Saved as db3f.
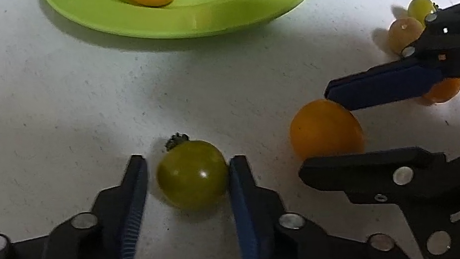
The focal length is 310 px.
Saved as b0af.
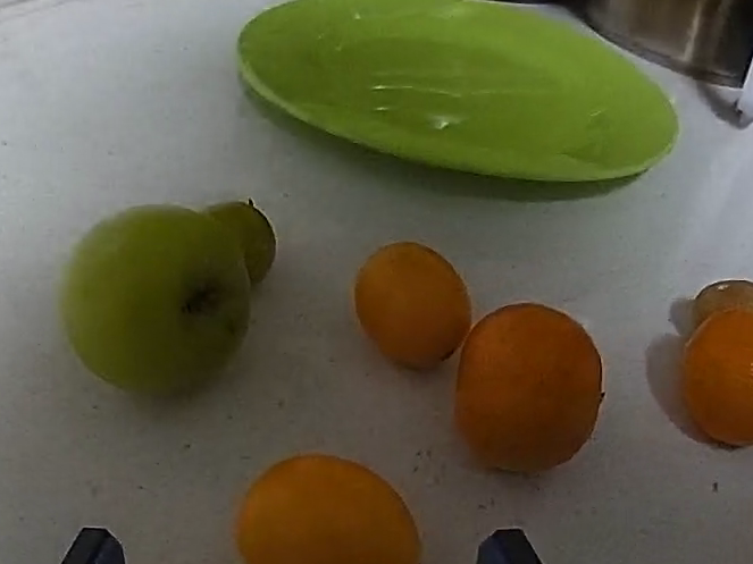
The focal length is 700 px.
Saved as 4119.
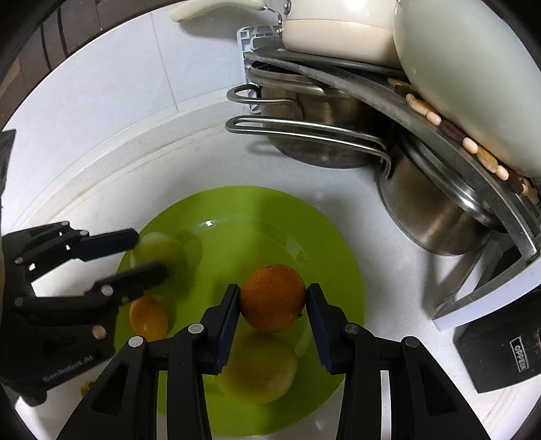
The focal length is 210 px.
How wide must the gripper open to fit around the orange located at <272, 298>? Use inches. 1.4 inches
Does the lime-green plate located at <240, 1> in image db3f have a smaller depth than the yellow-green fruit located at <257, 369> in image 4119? No
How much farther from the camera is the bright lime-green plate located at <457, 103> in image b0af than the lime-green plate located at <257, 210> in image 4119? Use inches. 4.5 inches
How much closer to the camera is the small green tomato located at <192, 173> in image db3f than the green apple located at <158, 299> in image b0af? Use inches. 1.9 inches
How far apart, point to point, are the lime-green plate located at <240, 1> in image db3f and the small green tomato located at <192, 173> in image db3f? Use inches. 4.7 inches
